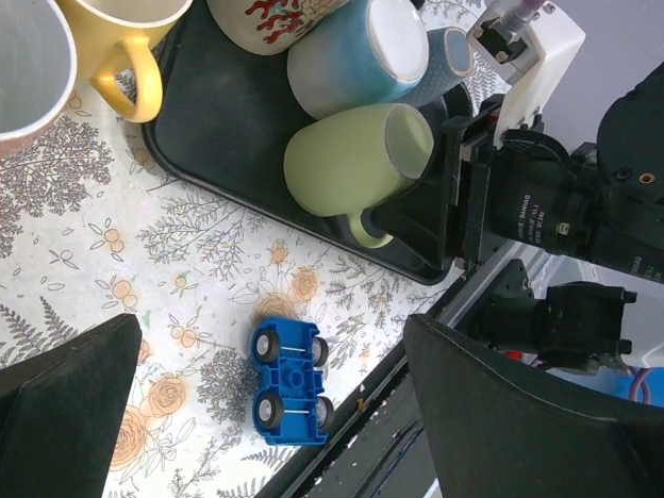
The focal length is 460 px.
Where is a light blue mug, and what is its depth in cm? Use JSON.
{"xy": [359, 61], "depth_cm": 34.2}
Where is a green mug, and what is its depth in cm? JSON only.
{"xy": [359, 154], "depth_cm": 32.8}
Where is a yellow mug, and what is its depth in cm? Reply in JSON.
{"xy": [120, 27], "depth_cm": 21.6}
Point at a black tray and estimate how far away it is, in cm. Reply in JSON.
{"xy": [230, 119], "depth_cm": 36.3}
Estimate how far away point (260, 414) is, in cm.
33.6
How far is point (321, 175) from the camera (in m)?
0.356
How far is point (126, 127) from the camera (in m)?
0.316
